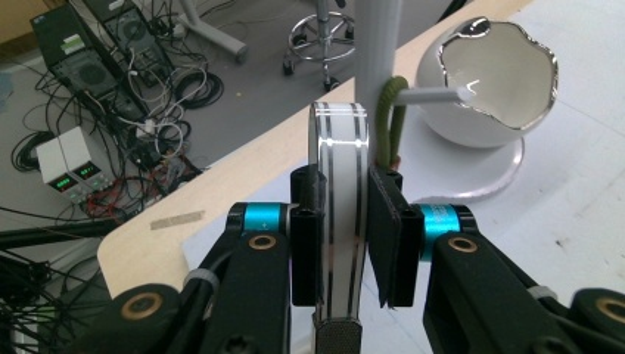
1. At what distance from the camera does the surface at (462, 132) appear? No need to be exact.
That's 32 centimeters.
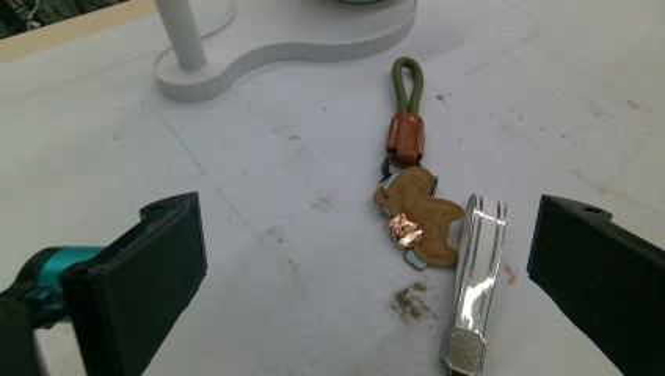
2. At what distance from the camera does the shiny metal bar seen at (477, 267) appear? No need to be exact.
That's 16 centimeters.
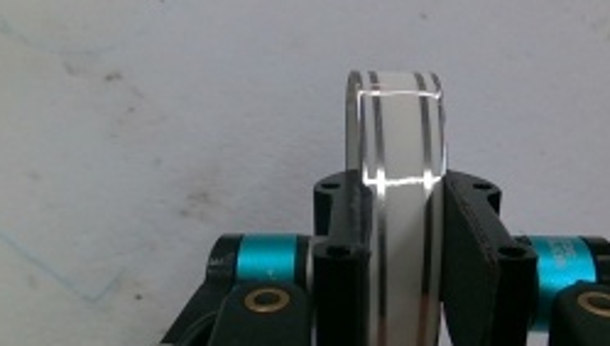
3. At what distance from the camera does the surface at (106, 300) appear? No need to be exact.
That's 16 centimeters.
